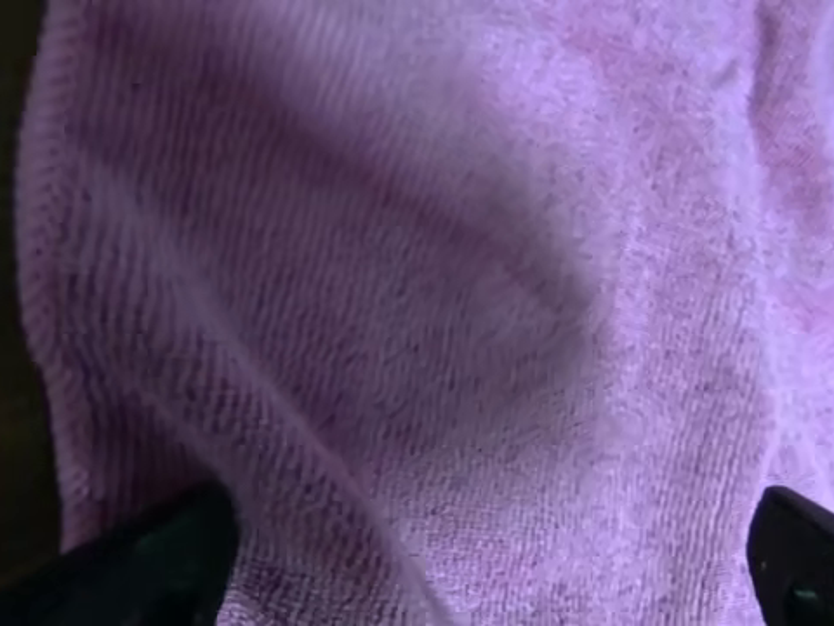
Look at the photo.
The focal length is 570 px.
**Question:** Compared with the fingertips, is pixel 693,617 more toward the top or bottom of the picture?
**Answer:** Pixel 693,617 is closer to the bottom edge than the fingertips.

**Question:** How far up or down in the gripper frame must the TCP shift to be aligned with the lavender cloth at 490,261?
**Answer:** It's 2.9 cm up in the gripper's frame.

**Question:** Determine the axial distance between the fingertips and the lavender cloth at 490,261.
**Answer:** I'd say 4.3 cm.

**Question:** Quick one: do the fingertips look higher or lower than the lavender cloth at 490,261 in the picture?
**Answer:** The fingertips are lower in the picture.

